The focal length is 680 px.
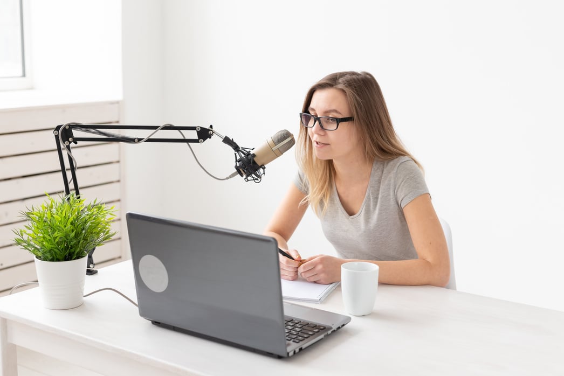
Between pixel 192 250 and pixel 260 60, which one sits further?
pixel 260 60

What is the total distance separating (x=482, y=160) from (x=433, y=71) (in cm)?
45

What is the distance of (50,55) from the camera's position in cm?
368

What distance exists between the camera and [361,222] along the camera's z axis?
2.10 m

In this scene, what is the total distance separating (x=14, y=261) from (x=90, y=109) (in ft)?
2.63

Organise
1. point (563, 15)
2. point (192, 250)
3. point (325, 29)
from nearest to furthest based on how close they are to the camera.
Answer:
1. point (192, 250)
2. point (563, 15)
3. point (325, 29)

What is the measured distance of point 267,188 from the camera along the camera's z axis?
3598 mm

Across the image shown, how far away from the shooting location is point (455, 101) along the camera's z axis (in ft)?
9.78

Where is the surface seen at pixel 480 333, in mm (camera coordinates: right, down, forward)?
(425, 313, 1453)

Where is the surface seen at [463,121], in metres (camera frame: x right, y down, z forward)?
(0.80, -0.29, 2.98)

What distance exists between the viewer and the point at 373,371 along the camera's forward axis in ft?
4.13

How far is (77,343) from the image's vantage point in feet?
4.79

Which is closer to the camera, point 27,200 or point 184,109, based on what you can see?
point 27,200

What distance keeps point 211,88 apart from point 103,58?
59 cm

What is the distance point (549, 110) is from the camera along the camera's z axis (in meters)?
2.78

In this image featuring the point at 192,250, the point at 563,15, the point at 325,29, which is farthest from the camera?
the point at 325,29

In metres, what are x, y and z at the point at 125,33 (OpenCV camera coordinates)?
(-0.82, -0.81, 3.54)

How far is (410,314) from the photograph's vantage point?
1.56 meters

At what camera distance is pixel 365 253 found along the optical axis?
7.02 ft

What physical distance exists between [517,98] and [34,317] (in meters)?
2.13

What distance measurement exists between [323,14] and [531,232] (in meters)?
1.39

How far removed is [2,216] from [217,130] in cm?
126

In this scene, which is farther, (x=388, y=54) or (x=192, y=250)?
(x=388, y=54)
